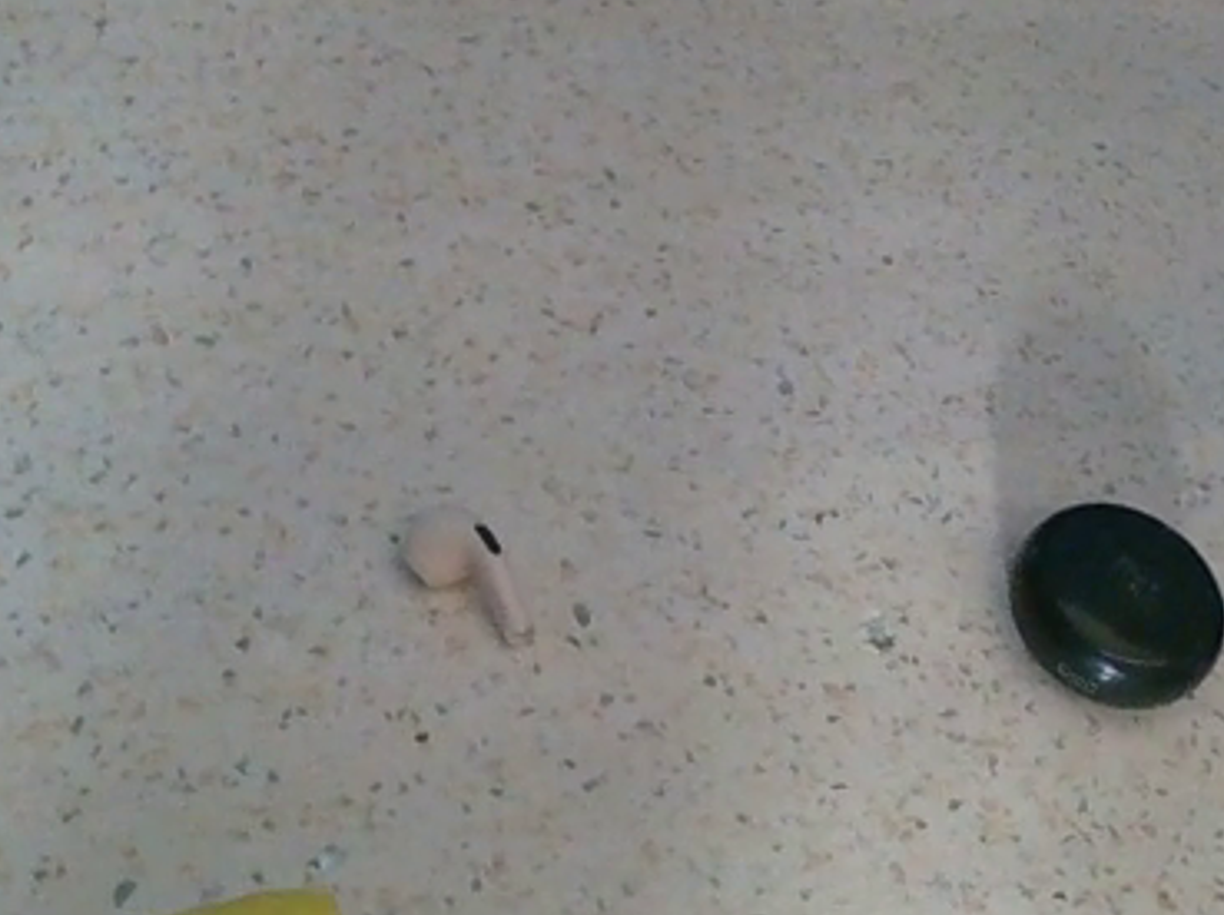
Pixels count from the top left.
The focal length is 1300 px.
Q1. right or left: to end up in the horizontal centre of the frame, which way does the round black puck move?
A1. Left

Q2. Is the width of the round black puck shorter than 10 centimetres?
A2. Yes

